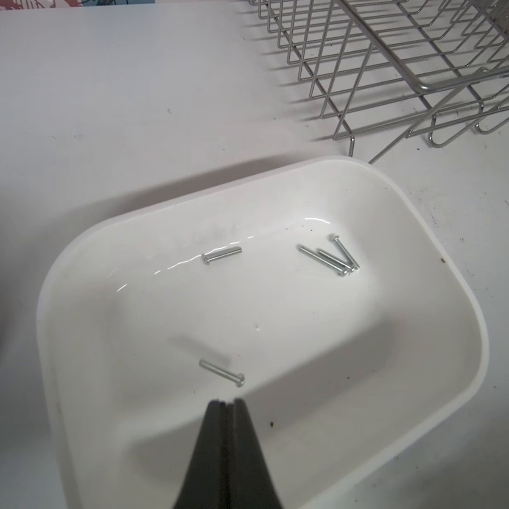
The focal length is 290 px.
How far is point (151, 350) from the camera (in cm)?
20.2
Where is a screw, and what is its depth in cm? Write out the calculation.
Pixel: (205, 364)
Edge pixels: (200, 359), (243, 382)
Span in the image = sqrt((243 - 200)**2 + (382 - 359)**2) = 49 px
Physical span ~ 3.4 cm
Depth = focal length * physical span / span in the image = 290 * 3.4 / 49 = 20.1 cm
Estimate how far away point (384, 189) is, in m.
0.211
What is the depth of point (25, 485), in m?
0.167
